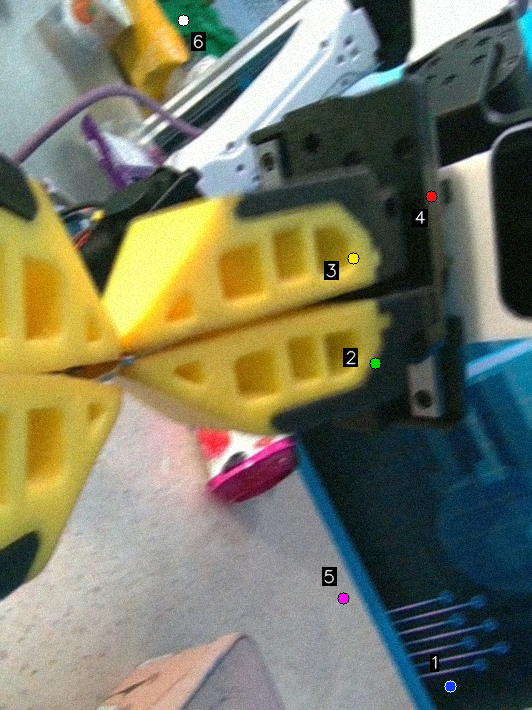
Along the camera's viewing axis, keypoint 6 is 33 in out.
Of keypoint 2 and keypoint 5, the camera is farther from keypoint 5.
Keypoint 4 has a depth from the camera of 5 in.
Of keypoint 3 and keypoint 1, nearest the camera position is keypoint 3.
